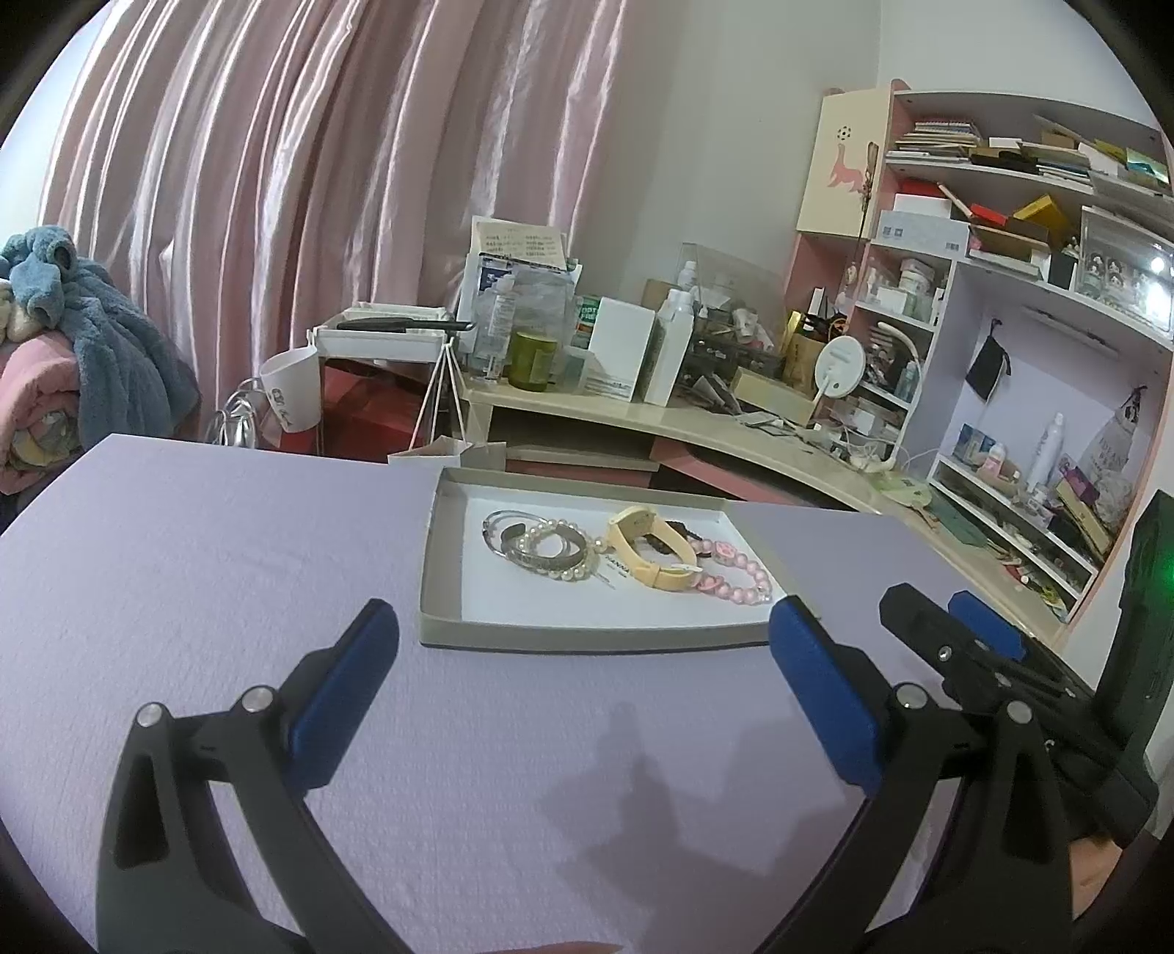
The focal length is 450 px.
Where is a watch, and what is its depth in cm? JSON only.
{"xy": [637, 521], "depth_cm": 38.1}
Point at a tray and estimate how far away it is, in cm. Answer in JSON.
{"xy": [478, 601], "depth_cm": 29.3}
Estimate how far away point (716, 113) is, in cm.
90.8
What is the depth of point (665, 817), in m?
0.177
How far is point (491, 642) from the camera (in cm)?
25.1
